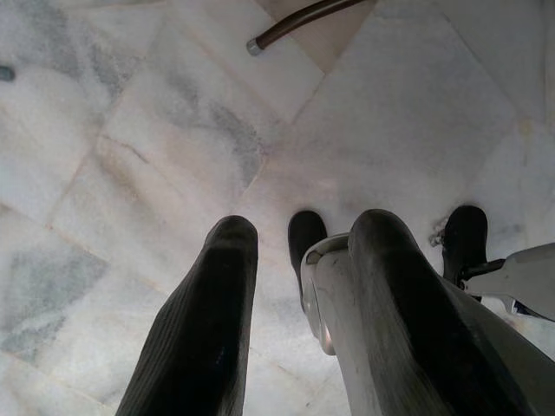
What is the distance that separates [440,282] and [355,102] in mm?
593

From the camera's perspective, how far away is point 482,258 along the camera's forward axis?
59.5 centimetres

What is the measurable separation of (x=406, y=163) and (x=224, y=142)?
32.2cm

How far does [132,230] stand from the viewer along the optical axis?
64.6 centimetres

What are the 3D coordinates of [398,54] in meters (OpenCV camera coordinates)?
(0.206, -0.263, 0.615)

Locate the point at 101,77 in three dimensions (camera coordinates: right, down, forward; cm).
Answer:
(-31.3, -22.8, 62.9)

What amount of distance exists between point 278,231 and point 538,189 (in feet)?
1.535

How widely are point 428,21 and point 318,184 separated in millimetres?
337

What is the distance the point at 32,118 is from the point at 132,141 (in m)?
0.184

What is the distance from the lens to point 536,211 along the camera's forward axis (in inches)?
25.05

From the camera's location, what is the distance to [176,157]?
0.635 metres

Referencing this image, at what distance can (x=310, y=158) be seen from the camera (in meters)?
0.629

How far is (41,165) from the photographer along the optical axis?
643mm

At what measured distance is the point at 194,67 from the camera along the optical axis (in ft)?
2.050

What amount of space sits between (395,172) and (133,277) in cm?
50.9

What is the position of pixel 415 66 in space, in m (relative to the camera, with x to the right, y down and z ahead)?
(0.237, -0.243, 0.616)

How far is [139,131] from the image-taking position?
2.078 feet

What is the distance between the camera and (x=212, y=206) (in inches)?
25.15
